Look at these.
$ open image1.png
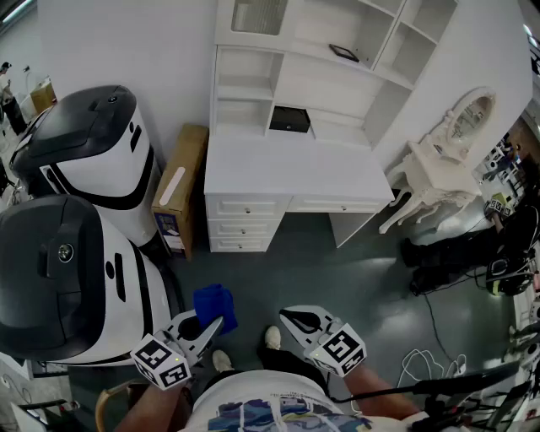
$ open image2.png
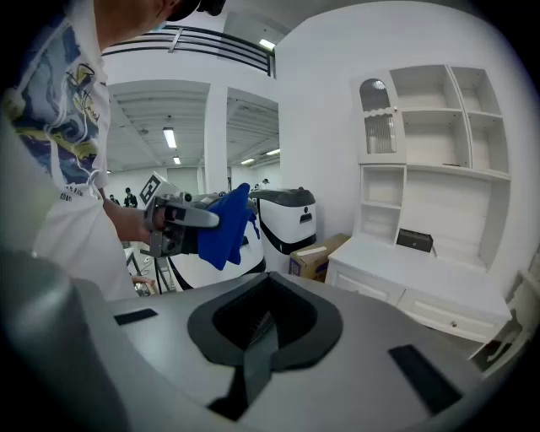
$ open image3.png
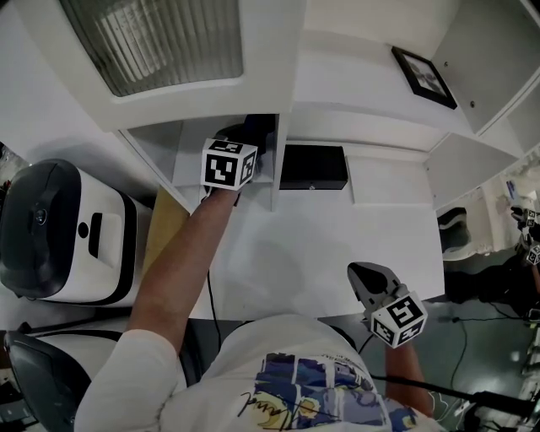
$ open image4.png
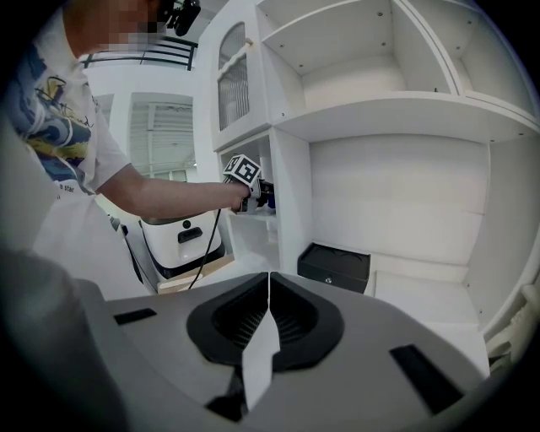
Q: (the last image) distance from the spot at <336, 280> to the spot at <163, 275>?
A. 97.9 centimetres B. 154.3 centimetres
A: A
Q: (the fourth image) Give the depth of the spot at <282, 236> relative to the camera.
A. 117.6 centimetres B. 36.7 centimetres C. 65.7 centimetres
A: B
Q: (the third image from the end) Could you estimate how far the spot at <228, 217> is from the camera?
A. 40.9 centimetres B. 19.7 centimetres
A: B
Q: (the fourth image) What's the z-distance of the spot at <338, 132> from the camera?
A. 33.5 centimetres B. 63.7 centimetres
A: A
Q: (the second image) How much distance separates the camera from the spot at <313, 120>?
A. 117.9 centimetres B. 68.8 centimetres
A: A
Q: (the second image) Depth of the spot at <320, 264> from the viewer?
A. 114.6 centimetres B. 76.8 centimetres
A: B
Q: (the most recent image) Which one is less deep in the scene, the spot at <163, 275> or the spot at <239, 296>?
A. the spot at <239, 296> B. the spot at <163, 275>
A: A
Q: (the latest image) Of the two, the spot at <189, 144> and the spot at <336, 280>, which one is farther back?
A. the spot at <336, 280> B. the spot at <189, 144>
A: B
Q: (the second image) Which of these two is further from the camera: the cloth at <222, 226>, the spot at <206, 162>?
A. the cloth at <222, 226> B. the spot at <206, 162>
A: B
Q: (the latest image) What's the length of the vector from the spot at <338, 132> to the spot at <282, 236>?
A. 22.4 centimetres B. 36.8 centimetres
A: B
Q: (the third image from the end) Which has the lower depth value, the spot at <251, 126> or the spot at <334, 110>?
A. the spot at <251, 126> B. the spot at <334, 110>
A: B
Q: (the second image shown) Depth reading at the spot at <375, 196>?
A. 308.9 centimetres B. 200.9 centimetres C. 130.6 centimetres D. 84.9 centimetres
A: D
